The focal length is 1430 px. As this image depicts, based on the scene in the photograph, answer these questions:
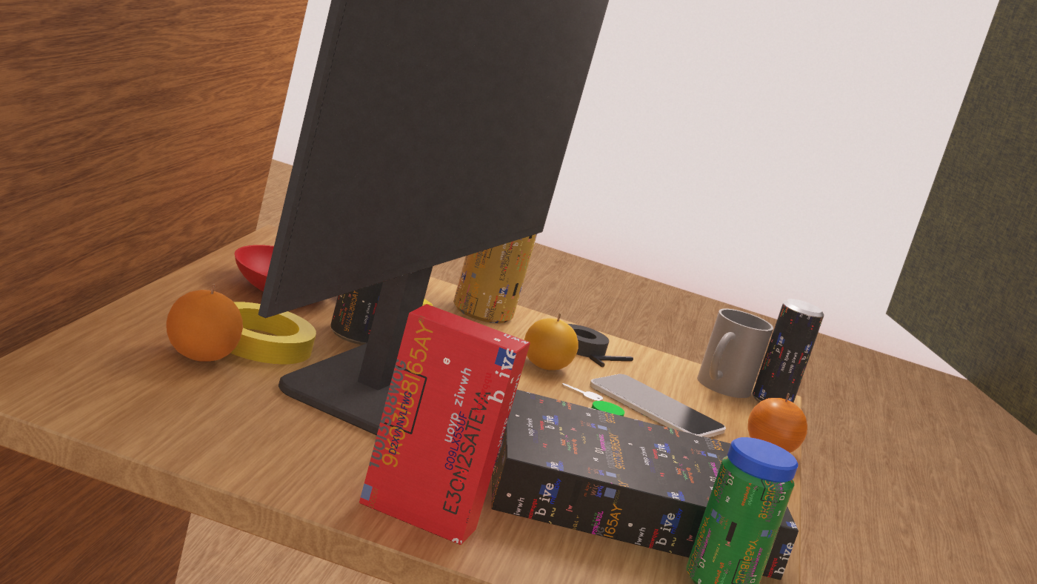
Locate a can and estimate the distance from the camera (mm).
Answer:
(788, 350), 1776 mm

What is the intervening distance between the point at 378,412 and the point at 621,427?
243 mm

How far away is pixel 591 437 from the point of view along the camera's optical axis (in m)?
1.381

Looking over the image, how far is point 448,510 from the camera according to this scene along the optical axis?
1205 millimetres

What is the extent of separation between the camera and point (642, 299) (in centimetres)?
581.5

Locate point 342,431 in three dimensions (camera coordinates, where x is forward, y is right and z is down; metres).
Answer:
(1.367, -0.169, 0.134)

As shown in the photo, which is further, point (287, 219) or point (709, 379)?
point (709, 379)

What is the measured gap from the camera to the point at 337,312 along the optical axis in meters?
1.612

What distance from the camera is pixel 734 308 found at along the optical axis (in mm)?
6074

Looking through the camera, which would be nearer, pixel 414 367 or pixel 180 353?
pixel 414 367

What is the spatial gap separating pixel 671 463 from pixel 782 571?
0.146 m

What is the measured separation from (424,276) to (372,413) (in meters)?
0.157

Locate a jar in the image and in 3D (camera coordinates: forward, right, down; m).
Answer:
[743,513], at (1.219, 0.192, 0.190)

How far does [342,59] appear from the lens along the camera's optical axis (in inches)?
44.74

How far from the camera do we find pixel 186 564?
2.882 metres

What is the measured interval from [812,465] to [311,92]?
3580 millimetres

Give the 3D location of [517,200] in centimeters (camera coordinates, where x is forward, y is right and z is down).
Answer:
(160.8, -0.1, -10.3)

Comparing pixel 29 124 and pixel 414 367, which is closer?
pixel 414 367

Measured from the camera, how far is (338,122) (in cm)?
116.8
